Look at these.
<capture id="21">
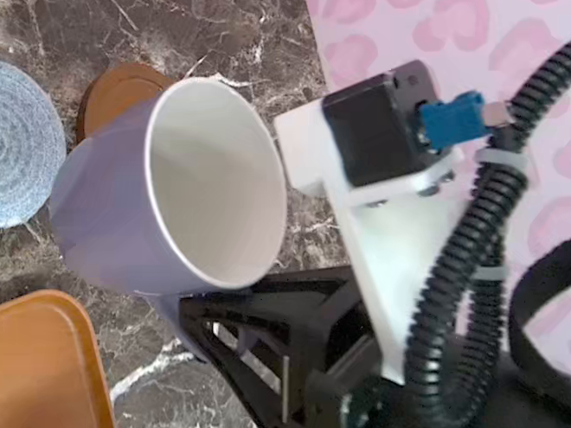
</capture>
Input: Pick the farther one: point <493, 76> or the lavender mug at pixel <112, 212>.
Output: Point <493, 76>.
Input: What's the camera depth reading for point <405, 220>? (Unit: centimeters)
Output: 21.0 centimeters.
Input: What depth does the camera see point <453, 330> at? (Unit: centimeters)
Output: 19.6 centimeters.
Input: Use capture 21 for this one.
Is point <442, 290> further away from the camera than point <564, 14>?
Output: No.
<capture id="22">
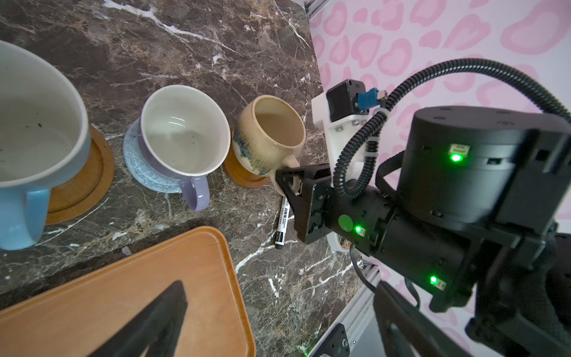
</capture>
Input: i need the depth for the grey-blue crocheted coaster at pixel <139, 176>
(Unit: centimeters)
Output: 24.2 centimeters.
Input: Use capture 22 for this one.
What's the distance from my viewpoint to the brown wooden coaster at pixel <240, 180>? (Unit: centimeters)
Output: 32.5 centimeters.
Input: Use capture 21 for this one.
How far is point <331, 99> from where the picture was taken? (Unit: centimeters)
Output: 20.4 centimeters.
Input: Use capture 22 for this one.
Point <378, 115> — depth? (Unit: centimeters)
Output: 15.5 centimeters.
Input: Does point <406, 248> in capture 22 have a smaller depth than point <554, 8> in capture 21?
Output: Yes.
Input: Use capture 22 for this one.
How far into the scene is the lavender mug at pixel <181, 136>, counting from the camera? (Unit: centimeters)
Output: 27.7 centimeters.
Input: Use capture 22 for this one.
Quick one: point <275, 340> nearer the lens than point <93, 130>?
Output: No.
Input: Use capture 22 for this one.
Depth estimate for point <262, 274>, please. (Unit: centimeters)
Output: 34.2 centimeters.
